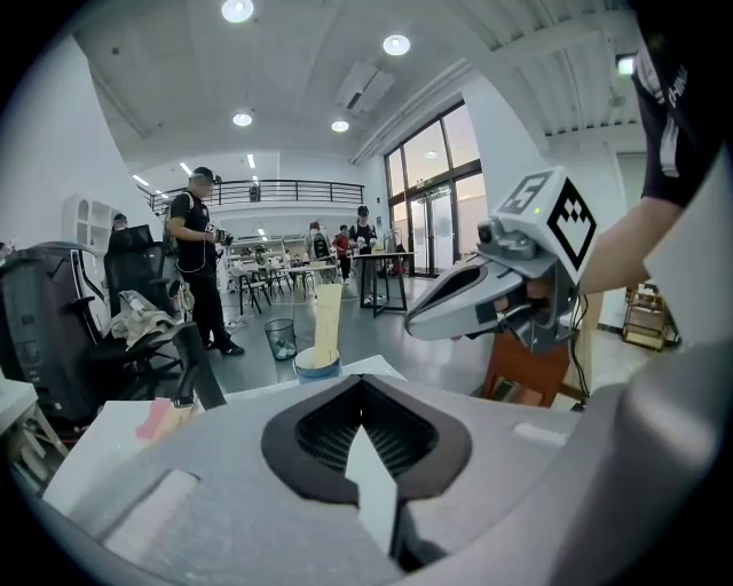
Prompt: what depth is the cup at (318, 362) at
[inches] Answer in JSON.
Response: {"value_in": 10.2}

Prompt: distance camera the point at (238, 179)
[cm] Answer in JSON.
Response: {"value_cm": 425.2}

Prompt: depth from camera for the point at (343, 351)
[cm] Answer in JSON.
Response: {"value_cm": 134.2}

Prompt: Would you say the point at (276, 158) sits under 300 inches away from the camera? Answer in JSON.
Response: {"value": true}

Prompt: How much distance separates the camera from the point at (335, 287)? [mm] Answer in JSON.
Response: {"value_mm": 308}

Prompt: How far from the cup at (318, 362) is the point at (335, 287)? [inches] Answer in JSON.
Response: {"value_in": 5.2}

